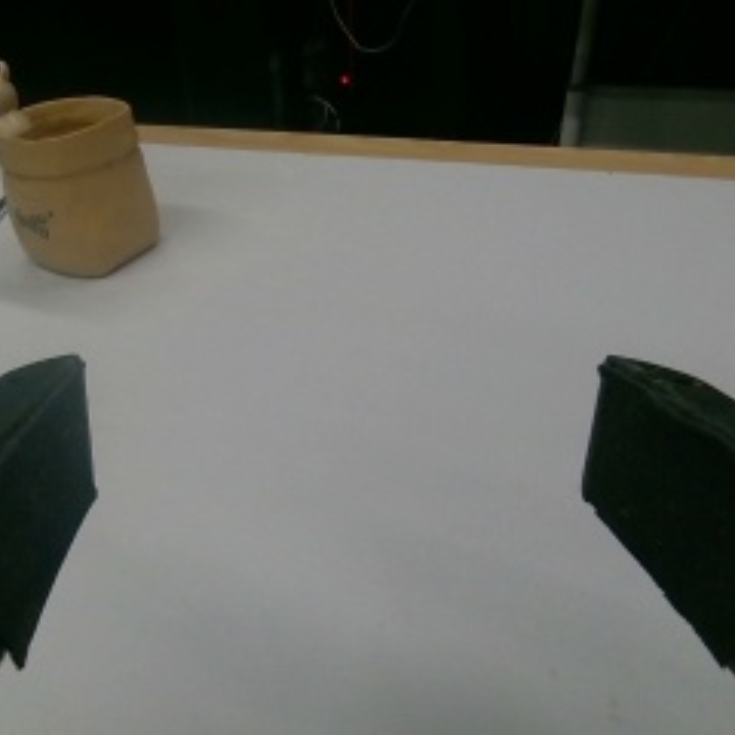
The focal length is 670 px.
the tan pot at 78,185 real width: 7cm.
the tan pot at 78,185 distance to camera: 33cm.
